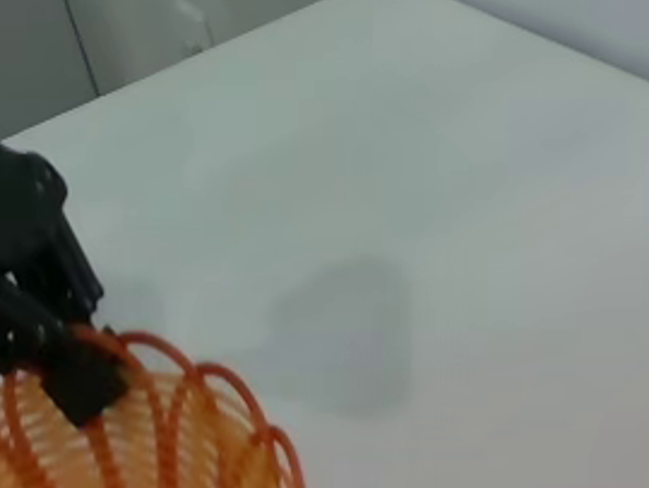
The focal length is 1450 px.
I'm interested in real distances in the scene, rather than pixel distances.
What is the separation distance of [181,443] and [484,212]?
250mm

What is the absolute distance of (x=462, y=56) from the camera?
78.0 cm

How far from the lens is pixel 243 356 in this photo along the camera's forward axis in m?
0.589

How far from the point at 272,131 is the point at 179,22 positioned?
0.858 metres

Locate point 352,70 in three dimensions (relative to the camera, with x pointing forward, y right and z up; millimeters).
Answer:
(789, 15, 94)

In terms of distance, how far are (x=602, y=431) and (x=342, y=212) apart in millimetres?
191

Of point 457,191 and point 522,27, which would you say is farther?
point 522,27

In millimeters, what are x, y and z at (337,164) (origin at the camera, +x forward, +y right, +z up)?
(707, 7, 38)

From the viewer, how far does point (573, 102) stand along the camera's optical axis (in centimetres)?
71.3

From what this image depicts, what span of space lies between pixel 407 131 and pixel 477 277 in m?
0.137

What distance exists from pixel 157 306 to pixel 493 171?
166 millimetres

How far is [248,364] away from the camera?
58.4 centimetres

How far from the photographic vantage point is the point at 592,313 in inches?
22.51

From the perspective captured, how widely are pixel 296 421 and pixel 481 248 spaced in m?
0.123

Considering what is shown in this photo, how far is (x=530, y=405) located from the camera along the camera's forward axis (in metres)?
0.534

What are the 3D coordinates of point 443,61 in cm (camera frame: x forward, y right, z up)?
(77.8, 6.3, 9.7)

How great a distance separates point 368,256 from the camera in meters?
0.635

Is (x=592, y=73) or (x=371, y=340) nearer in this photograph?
(x=371, y=340)

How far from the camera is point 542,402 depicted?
534 millimetres

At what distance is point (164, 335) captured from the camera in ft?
2.010
